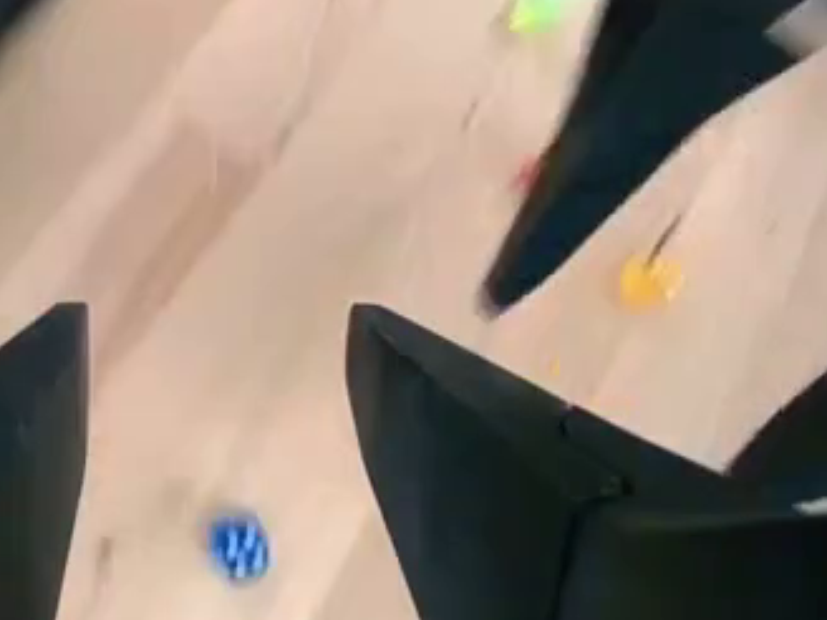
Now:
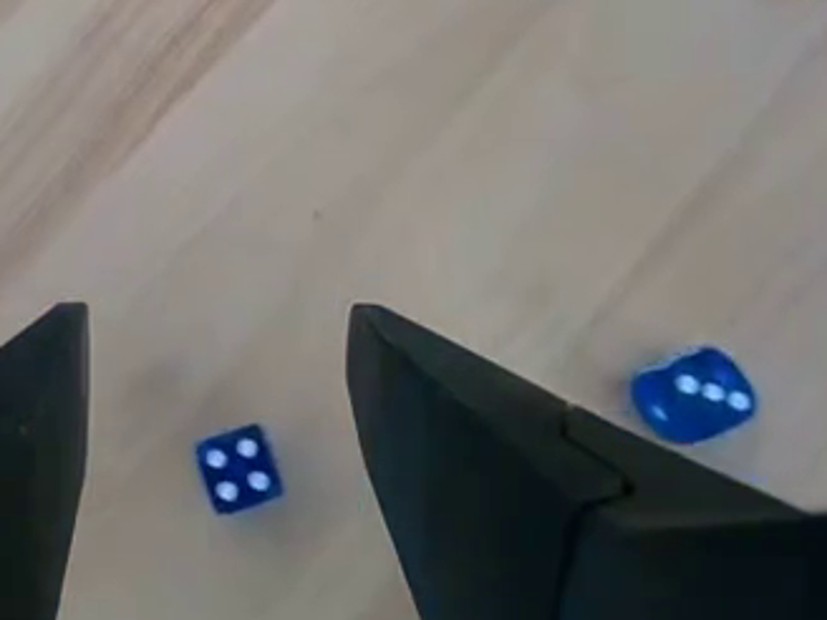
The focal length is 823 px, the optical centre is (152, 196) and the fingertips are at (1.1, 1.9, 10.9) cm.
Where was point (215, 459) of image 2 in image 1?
[221, 545]
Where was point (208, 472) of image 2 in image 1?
[215, 555]
